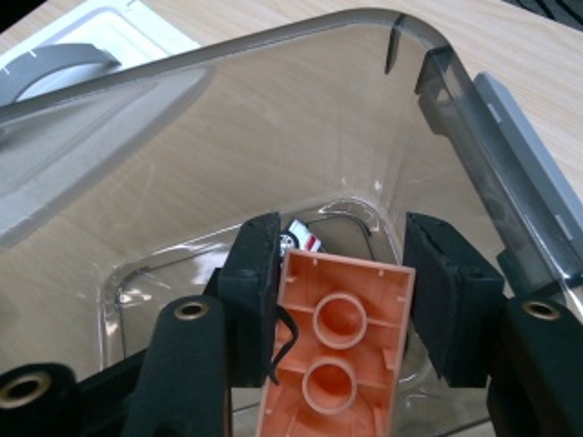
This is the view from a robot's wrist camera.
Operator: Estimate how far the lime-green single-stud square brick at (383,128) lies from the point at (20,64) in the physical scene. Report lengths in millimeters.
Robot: not in frame
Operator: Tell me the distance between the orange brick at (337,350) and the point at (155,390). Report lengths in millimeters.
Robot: 49 millimeters
